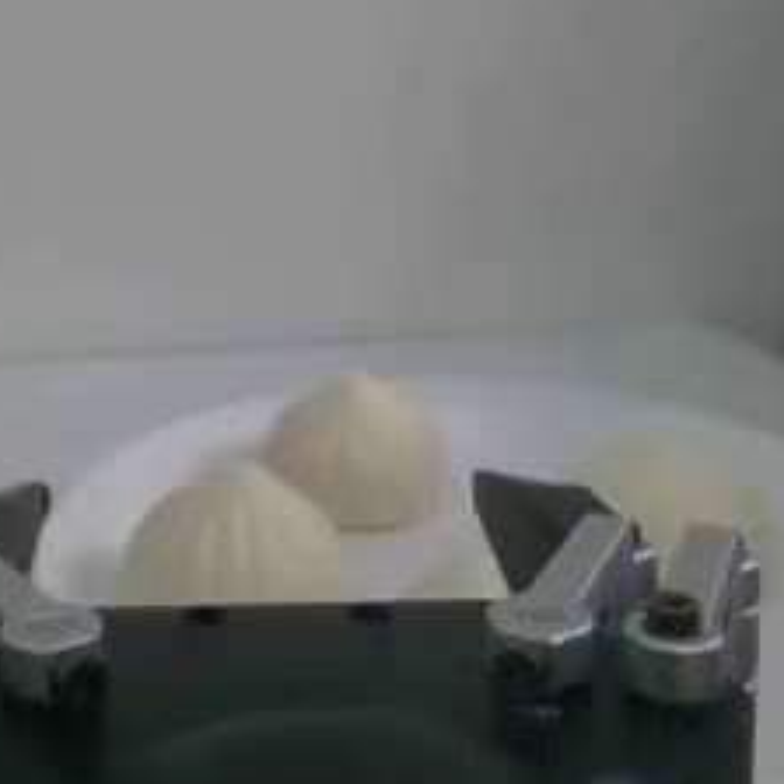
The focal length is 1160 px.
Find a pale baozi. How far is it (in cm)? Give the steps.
Location: (355, 446)
Opposite edges: (301, 396), (435, 509)
Size in the image = sqrt((435 - 301)^2 + (509 - 396)^2) = 175 px
True size: about 7.3 cm
Depth = focal length * true size / size in the image = 1160 * 7.3 / 175 = 48.4 cm
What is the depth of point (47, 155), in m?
0.710
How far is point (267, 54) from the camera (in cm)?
71.4
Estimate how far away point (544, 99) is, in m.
0.734
